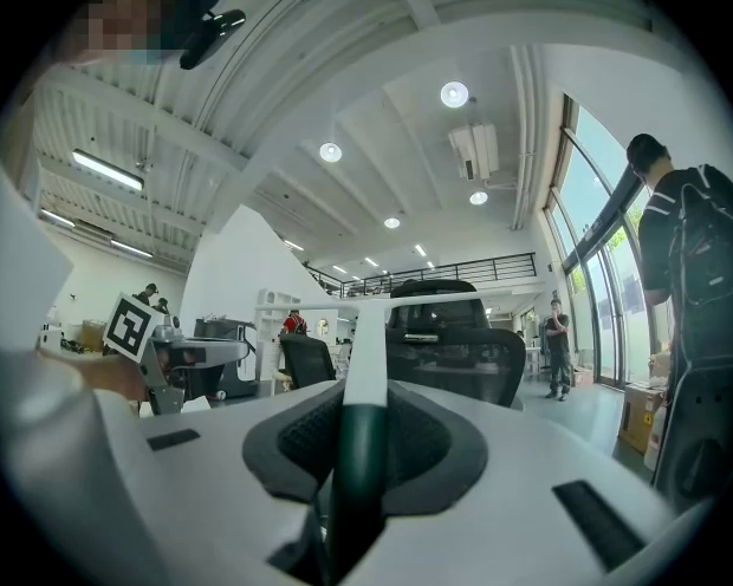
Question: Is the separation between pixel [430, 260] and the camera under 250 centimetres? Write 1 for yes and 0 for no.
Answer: 0

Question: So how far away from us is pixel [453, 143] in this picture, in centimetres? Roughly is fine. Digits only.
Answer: 294

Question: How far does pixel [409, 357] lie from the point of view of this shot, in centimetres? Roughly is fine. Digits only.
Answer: 52

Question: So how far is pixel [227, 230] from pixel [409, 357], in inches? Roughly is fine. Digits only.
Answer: 143

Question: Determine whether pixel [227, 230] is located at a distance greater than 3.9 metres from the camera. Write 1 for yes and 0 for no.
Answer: 0

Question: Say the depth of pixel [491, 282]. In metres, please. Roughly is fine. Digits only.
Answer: 4.55

